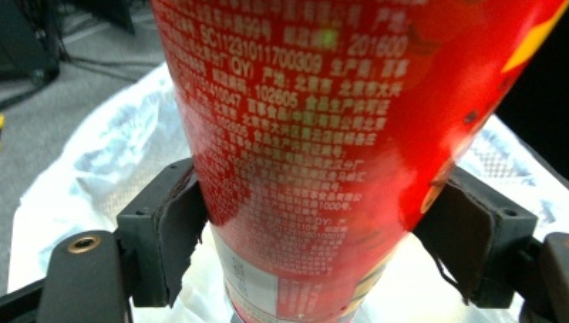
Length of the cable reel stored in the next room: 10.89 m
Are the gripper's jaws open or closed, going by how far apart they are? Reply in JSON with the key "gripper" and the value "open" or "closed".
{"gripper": "open"}

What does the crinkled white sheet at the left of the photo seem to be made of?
It seems to be made of thin plastic.

is the can near (295, 98) further away than 10cm from cam
No.

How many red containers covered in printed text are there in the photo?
There is one red container covered in printed text.

How far would I have to move to get from the point at (24, 29) to the point at (41, 19) in a straight line? Use a full sentence.
In the real scene, the point at (24, 29) and the point at (41, 19) are separated by 33.4cm, point to point.

The can near (295, 98) and the point at (246, 195): distance? Use a full sentence.
Between the can near (295, 98) and the point at (246, 195), the distance is 2.5cm.

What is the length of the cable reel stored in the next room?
10.89 m

